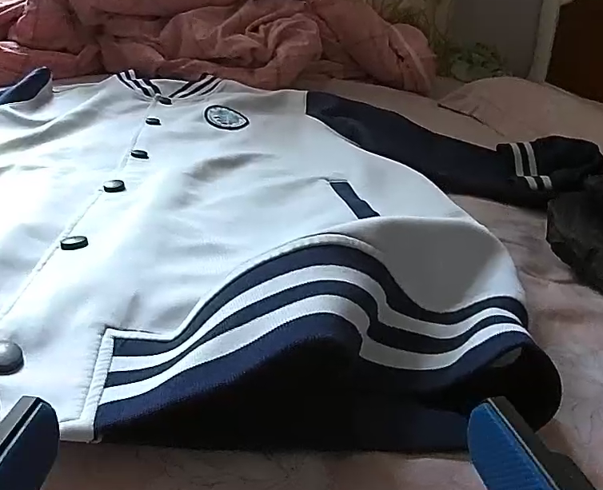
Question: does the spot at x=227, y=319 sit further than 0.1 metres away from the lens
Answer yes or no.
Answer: Yes.

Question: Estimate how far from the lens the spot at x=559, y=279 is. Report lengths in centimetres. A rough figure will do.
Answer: 35 centimetres.

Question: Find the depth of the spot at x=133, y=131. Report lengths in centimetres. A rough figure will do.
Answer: 55 centimetres.

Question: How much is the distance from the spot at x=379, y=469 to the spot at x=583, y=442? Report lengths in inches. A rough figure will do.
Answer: 4 inches.

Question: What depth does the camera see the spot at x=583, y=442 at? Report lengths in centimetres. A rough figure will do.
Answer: 19 centimetres.

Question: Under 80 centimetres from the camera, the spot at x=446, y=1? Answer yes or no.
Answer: No.

